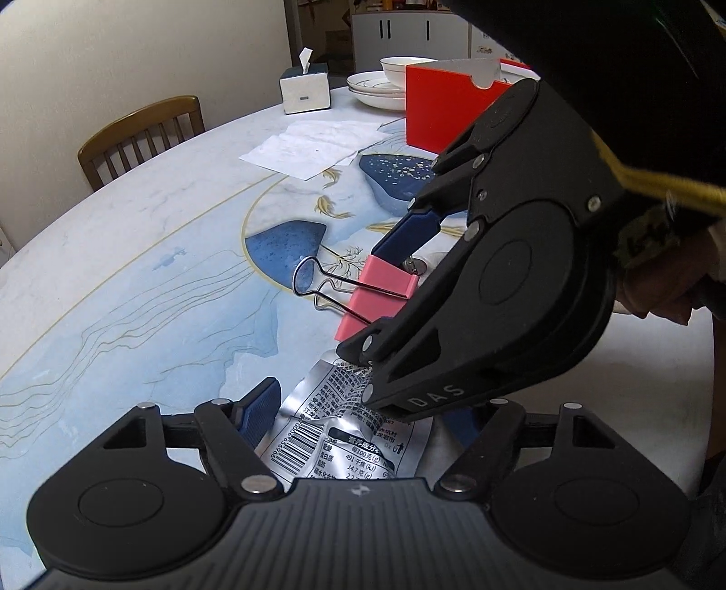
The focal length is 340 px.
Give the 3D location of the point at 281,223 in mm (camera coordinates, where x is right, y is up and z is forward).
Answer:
(-72, 72, 298)

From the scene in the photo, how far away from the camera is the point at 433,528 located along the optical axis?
0.047m

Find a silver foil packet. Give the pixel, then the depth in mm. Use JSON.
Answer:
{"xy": [350, 436], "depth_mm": 125}

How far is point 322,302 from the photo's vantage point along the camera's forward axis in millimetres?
230

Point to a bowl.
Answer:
(386, 82)

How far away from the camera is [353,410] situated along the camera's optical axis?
0.436ft

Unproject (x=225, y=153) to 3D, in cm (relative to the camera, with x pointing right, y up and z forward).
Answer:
(-20.0, 22.2, 44.2)

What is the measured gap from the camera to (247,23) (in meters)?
0.925

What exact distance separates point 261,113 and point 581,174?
0.673m

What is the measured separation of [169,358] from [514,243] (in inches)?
8.52

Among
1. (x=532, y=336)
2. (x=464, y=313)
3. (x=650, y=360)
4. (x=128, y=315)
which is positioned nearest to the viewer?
(x=532, y=336)

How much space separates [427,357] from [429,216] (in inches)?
3.49

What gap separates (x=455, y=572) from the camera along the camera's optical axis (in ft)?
0.122

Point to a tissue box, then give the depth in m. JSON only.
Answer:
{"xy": [304, 89], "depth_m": 0.515}

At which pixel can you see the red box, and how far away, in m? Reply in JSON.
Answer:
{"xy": [449, 109], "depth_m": 0.334}

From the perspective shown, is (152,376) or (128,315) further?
(128,315)

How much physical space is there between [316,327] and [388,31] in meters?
2.591

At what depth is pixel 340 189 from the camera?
0.334m

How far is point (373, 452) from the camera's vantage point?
122 mm

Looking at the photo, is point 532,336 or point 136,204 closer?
point 532,336

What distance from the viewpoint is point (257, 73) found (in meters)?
1.097
